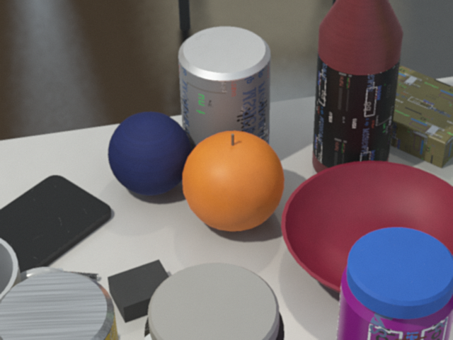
Judging by eye, point (204, 240) is 809 mm from the camera.
The z-distance from the camera to the bowl at (360, 211) is 822 mm.
Checking point (304, 35) against the box at (423, 117), the farther from the camera turns out to be point (304, 35).
The ball at (148, 153) has a depth from the camera of 803 mm.
In this image, the depth of the can at (224, 83) is roughly 793 mm.
